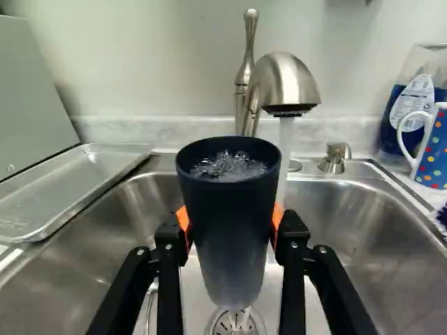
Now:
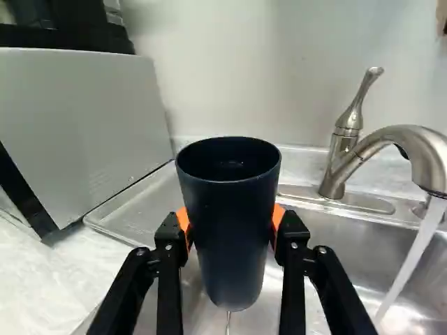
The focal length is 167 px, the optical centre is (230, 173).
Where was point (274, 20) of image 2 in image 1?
out of view
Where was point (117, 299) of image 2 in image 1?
on the gripper
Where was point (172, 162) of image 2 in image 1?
[80, 147]
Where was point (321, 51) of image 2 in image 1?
[218, 8]
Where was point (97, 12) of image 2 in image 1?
out of view
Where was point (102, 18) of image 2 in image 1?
out of view
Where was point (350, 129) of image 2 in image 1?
[246, 85]
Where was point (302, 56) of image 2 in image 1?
[200, 14]
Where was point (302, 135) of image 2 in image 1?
[217, 104]
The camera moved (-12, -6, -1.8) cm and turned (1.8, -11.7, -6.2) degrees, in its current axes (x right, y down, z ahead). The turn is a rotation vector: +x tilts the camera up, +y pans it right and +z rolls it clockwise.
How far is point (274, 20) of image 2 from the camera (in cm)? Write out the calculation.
Same point in image 1: out of view, so can't triangulate
Depth by eye: about 37.0 cm
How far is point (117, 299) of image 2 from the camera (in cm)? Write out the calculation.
Same point in image 1: it moves with the camera, so can't triangulate
Depth by eye: about 8.9 cm
